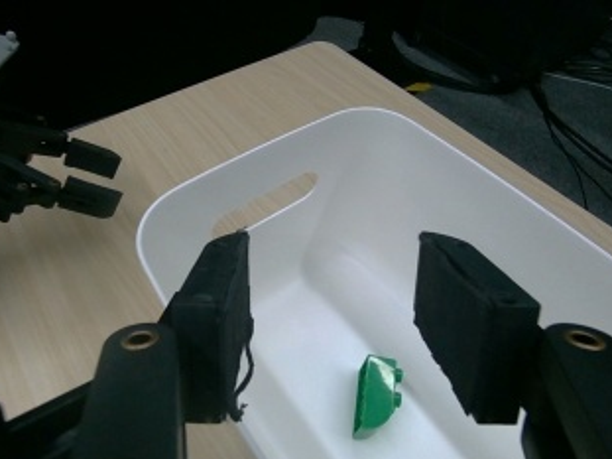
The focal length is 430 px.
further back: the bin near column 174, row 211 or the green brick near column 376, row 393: the green brick
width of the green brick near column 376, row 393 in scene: 28mm
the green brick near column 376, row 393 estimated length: 45mm
